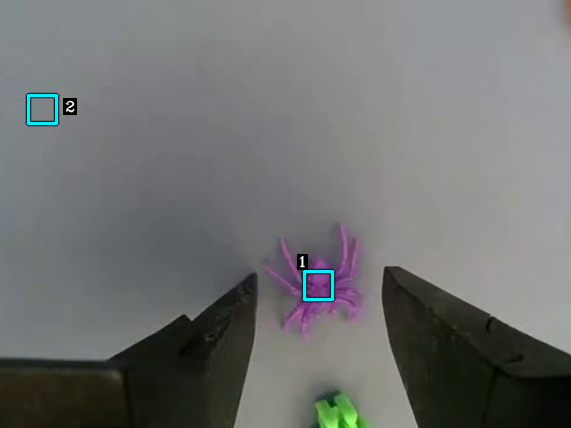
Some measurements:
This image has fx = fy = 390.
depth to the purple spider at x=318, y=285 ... 0.107 metres
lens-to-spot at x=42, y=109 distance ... 0.077 metres
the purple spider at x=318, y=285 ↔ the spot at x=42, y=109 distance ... 0.078 metres
